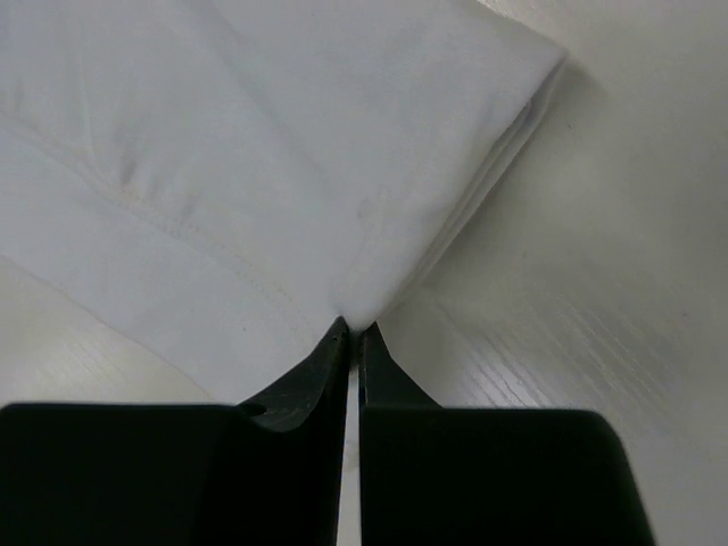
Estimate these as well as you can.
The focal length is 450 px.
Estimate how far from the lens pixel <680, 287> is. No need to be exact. 0.13 metres
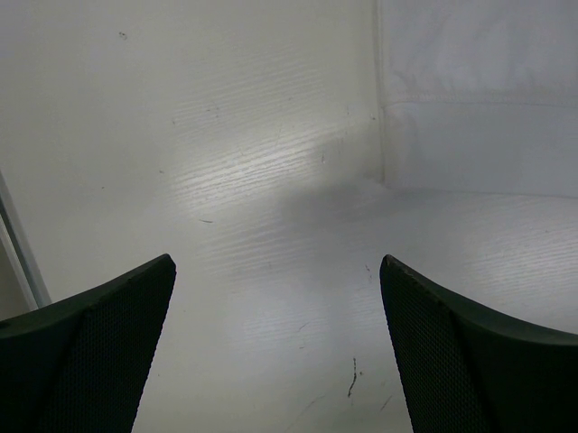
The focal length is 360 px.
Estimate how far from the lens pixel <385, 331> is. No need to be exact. 0.31 metres
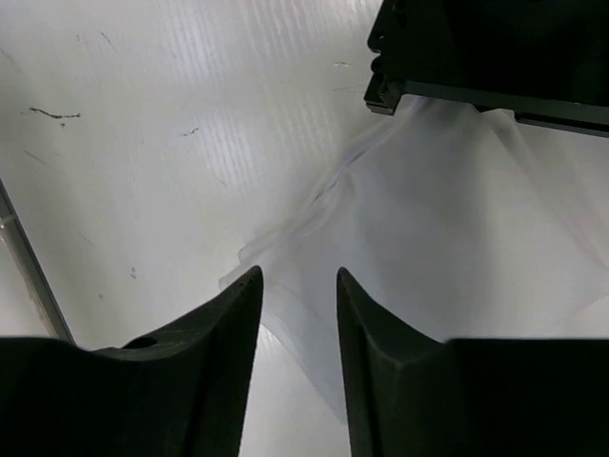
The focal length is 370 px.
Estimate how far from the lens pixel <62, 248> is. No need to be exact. 0.29 metres
